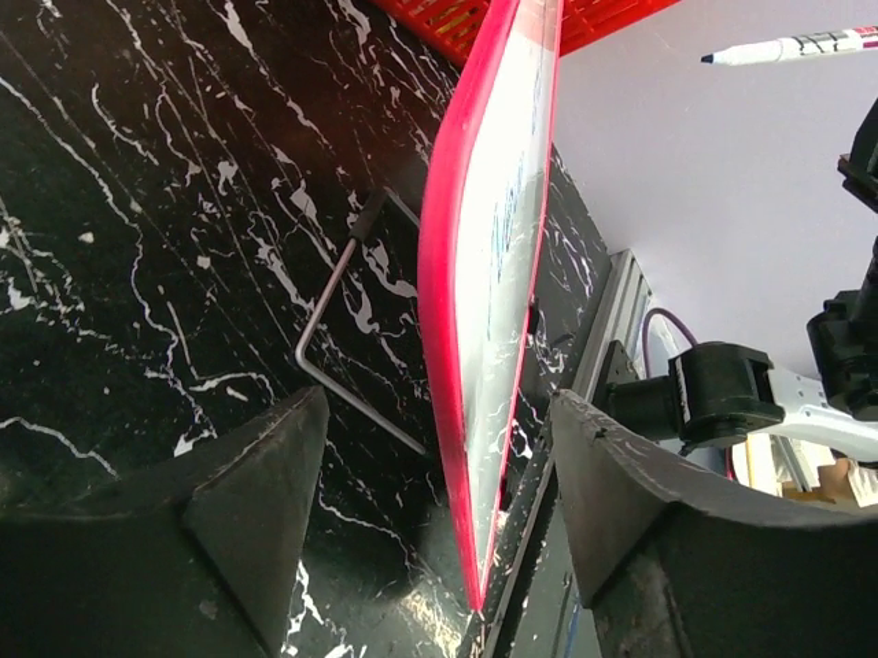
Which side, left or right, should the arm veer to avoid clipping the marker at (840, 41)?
left
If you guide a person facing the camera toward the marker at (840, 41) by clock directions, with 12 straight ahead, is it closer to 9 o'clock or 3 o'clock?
9 o'clock
